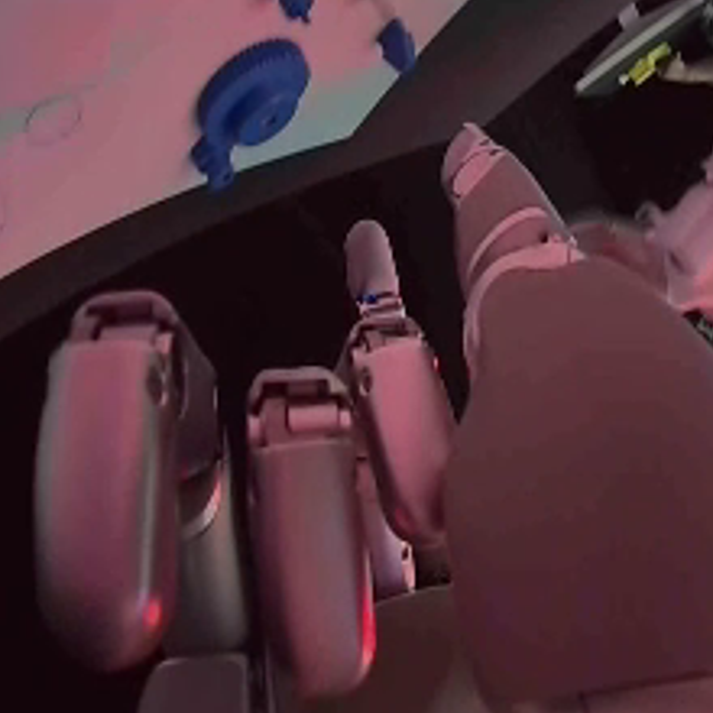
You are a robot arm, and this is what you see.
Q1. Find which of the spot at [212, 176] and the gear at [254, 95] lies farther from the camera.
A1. spot at [212, 176]

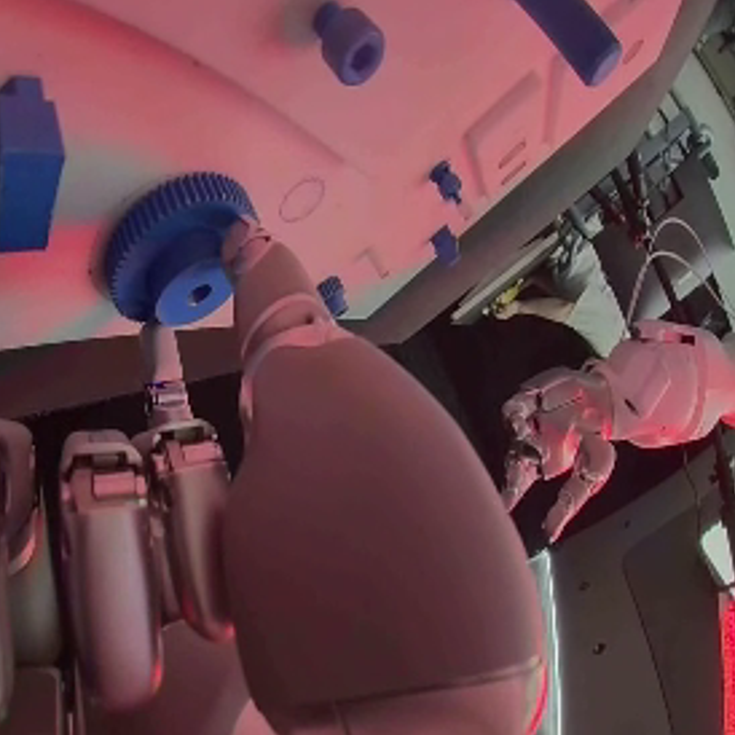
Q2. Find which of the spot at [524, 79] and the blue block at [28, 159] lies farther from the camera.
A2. spot at [524, 79]

